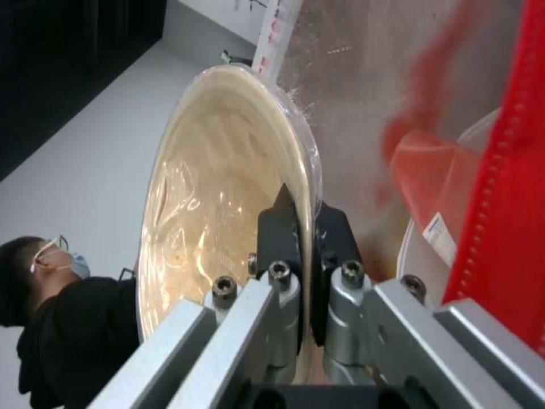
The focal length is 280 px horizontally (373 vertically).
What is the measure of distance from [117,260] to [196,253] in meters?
2.787

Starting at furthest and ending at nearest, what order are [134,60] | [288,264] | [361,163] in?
[134,60] → [361,163] → [288,264]

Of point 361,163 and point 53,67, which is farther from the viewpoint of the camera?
point 53,67

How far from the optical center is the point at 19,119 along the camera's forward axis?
2796 mm

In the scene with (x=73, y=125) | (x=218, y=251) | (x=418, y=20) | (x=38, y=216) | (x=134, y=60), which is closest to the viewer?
(x=218, y=251)

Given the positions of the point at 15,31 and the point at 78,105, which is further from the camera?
the point at 78,105

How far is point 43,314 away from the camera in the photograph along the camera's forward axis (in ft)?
2.377

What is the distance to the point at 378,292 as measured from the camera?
0.265 feet

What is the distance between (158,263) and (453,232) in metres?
0.309

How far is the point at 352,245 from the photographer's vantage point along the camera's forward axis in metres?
0.107

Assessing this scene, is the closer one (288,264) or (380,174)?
(288,264)

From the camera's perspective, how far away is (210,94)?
0.540 ft

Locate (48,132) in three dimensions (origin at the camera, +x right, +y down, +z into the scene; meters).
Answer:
(-2.382, -0.590, 2.917)

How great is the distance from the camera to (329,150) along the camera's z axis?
1.234 feet

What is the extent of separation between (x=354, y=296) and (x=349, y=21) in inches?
11.46

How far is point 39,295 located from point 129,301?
1.298ft

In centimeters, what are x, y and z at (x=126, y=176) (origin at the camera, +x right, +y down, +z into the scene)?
(-163.4, -25.0, 310.1)

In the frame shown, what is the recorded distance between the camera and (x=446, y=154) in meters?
0.319

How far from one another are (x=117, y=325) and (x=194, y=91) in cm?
65.8

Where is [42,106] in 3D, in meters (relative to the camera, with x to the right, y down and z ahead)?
(-2.526, -0.822, 3.017)

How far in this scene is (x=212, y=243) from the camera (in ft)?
0.638

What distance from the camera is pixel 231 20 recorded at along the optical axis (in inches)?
179.76

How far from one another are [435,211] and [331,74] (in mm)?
174
